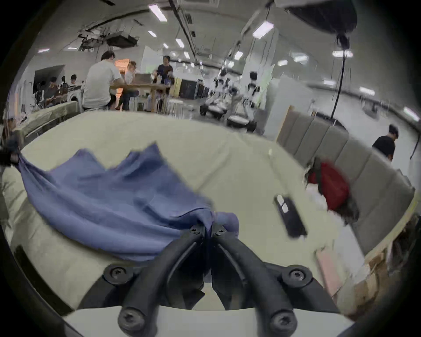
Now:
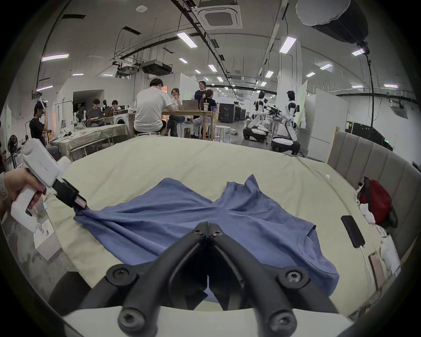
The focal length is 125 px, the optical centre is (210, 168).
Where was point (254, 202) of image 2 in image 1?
[145, 171]
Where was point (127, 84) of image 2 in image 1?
[89, 57]
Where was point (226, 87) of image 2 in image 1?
[192, 64]
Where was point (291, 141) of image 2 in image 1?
[247, 120]
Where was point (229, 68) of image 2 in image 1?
[198, 45]
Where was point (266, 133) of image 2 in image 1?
[224, 111]
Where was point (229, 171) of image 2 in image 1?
[144, 141]
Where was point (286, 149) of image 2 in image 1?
[241, 127]
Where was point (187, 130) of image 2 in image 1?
[140, 104]
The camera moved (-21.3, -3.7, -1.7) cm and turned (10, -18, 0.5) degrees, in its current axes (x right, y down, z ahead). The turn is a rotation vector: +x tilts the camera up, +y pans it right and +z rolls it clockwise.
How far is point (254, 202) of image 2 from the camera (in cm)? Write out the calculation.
Same point in image 1: (145, 171)
Lens distortion: too large to triangulate
Depth ~ 36.8 cm
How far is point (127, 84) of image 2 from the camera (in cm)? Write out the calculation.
Same point in image 1: (89, 57)
Lens distortion: too large to triangulate
Depth ~ 517.4 cm
